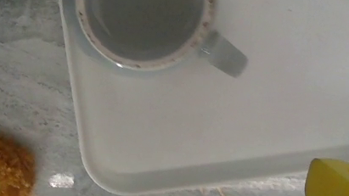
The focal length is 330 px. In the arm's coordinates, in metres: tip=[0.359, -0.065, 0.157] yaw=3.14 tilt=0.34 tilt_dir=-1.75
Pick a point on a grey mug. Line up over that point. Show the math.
Grey mug: pixel (147, 1)
Spot straight below the gripper: (138, 79)
Error right in the picture ≈ 0.001 m
Error up in the picture ≈ 0.050 m
Picture right, in the arm's axes = (cos(yaw), sin(yaw)) = (cos(3.14), sin(3.14)) = (-1.000, 0.002)
Picture up, in the arm's axes = (-sin(yaw), cos(yaw)) = (-0.002, -1.000)
Move = error right × picture right + error up × picture up = 0.001 × (-1.000, 0.002) + 0.050 × (-0.002, -1.000) = (-0.001, -0.050) m
Goal = tip + move = (0.359, -0.065) + (-0.001, -0.050) = (0.358, -0.115) m
Distance to move = √((-0.001)² + (-0.050)²) = 0.050 m
Lined up to begin with (within 0.02 m)? 0.050 ≥ 0.02, so no
